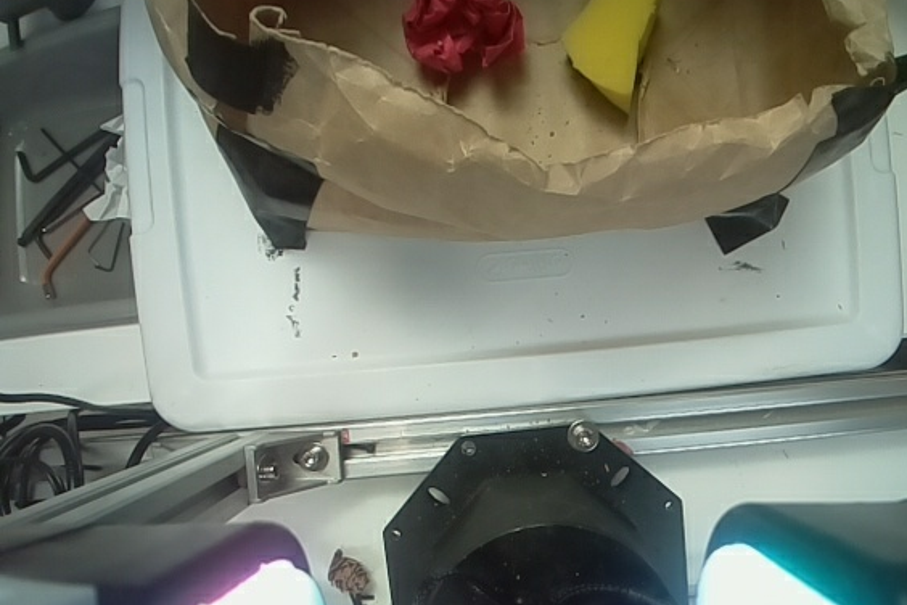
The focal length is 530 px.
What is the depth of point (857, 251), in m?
0.282
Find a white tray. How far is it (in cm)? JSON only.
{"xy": [515, 314], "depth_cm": 28.5}
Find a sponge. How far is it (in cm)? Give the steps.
Position in the image: (615, 37)
Edge pixels: (571, 25), (645, 45)
Size in the image = √((645 - 571)² + (45 - 25)²) = 77 px
Physical size ≈ 3.7 cm
Depth = focal length × physical size / size in the image = 530 × 3.7 / 77 = 25.5 cm
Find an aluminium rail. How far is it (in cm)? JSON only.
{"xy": [644, 432], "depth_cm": 28.5}
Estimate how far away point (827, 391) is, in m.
0.284
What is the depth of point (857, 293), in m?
0.283
